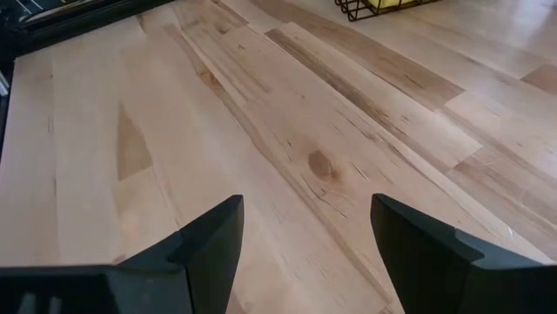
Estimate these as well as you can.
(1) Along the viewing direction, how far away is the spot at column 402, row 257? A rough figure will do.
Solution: 8 centimetres
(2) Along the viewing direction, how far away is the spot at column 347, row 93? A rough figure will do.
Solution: 27 centimetres
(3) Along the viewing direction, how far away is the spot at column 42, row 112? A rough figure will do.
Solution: 32 centimetres
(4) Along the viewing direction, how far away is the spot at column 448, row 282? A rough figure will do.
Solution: 6 centimetres
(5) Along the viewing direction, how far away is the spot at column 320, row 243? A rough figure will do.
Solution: 18 centimetres
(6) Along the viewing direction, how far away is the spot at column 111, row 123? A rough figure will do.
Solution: 29 centimetres
